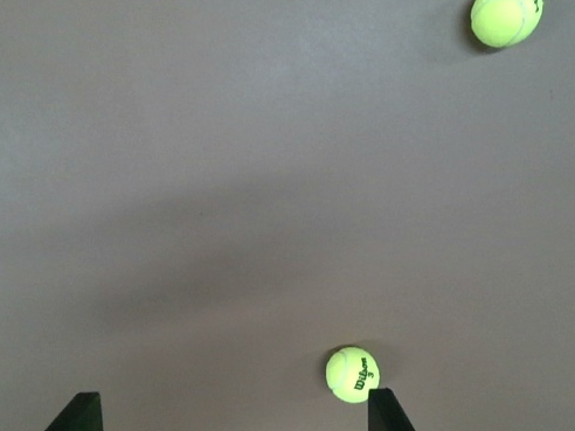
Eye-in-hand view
(1) Find the depth of the point at (x=267, y=190). (Unit: mm)
Solution: The point at (x=267, y=190) is at a depth of 558 millimeters.
(2) From the camera, how far is the point at (x=7, y=262) (mm)?
Solution: The distance between the camera and the point at (x=7, y=262) comes out to 570 millimeters.
(3) I need to know: is the point at (x=378, y=74) nearer the camera than the point at (x=43, y=415) is?
Solution: yes
